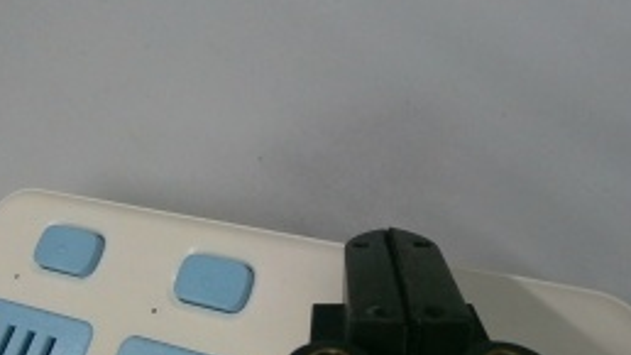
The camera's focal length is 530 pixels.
- Please work out how wide the blue button seen at (216, 277) is. (in centimeters)
- 1.2 cm
